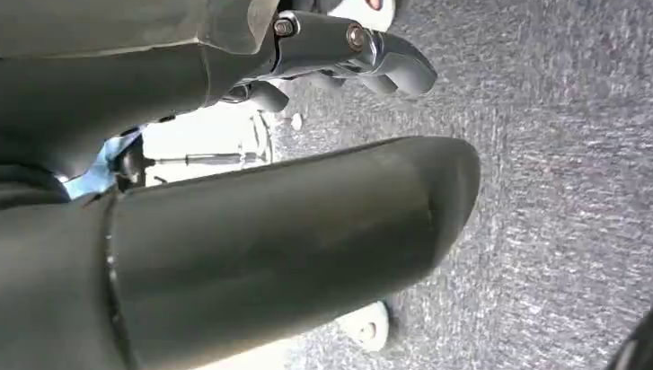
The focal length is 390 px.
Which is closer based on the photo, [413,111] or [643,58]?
[643,58]

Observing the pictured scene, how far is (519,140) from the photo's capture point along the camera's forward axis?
495mm

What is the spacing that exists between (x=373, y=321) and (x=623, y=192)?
47.9 cm

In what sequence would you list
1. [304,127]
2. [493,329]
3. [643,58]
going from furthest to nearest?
[304,127]
[493,329]
[643,58]

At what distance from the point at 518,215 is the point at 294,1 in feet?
2.692

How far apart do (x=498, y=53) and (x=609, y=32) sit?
13.4 cm

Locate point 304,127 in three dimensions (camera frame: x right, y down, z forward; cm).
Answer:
(-5.8, -14.7, 99.7)

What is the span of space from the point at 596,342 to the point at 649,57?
309 millimetres

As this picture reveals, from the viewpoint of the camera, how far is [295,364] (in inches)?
42.41

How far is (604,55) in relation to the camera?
1.339ft

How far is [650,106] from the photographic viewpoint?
0.375 meters

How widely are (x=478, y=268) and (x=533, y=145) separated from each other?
0.191m

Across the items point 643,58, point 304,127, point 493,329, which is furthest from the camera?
point 304,127

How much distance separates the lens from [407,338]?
68.8 centimetres

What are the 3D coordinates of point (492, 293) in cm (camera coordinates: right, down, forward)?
(23.3, 15.2, 53.5)

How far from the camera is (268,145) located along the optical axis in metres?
1.144

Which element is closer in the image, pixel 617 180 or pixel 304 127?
pixel 617 180

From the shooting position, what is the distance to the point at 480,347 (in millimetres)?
555

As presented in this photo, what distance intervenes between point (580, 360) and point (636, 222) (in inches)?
6.87

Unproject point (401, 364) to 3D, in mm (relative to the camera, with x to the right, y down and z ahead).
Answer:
(137, 329, 702)

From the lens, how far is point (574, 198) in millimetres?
439

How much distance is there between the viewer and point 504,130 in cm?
51.3
